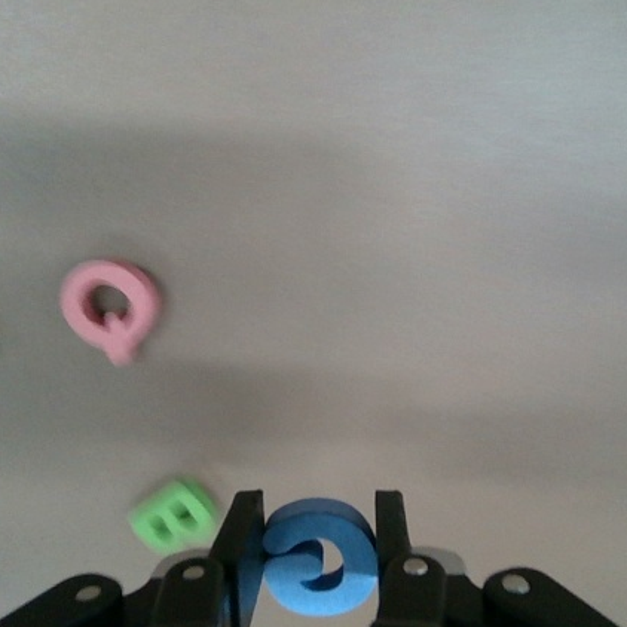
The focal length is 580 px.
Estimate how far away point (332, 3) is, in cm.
19.0
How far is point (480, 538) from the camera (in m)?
0.259
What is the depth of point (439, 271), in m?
0.220
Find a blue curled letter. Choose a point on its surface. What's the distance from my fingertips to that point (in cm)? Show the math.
Where the fingertips would meet: pixel (317, 520), depth ≈ 16.4 cm
Blue curled letter: pixel (311, 592), depth ≈ 14.5 cm
Ahead = object depth - fingertip depth = 14.5 - 16.4 = -1.9 cm
Right of the fingertips ≈ 0.0 cm
Down from the fingertips ≈ 1.1 cm
Straight-line distance = √(ahead² + right² + down²) = √((-1.9)² + 0.0² + 1.1²) = 2.2 cm
